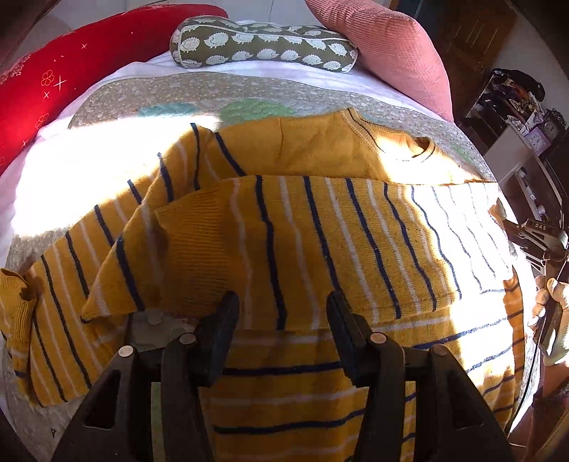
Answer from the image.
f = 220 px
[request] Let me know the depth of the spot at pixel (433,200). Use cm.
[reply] About 20.9 cm.
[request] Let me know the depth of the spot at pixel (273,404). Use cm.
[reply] About 10.5 cm.
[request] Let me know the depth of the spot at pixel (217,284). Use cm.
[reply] About 11.8 cm.
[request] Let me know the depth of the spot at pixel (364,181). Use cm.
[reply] About 18.9 cm.
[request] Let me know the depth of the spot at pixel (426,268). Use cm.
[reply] About 16.3 cm.
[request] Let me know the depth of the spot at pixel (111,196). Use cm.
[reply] About 15.3 cm.
